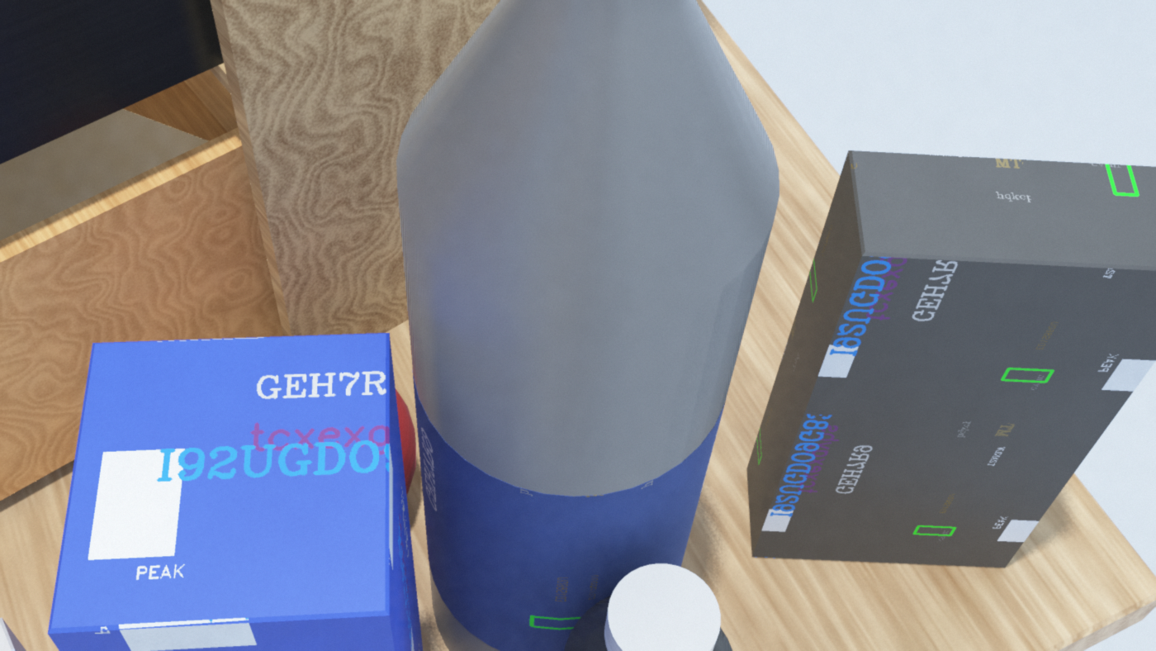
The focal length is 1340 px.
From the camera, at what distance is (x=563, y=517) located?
35.5 cm

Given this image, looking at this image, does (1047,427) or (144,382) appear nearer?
(144,382)

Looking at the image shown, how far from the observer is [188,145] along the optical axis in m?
0.567

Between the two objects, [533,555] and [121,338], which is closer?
[533,555]

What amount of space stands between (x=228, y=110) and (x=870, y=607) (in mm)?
340

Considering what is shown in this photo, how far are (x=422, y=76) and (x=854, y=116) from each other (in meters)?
1.341

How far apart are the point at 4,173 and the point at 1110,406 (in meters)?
0.434

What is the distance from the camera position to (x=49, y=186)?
1.805ft

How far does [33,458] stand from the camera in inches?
19.35

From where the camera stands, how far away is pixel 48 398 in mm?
474

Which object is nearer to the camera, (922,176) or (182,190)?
(922,176)

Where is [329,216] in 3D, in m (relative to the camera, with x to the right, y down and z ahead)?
(-0.089, -0.039, 0.481)

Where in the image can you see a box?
[953,356]

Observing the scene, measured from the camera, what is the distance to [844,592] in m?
0.502

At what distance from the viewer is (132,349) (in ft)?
1.015

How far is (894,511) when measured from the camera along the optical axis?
1.561ft

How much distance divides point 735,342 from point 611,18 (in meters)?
0.102

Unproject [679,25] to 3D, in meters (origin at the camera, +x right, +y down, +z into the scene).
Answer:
(0.020, -0.059, 0.261)
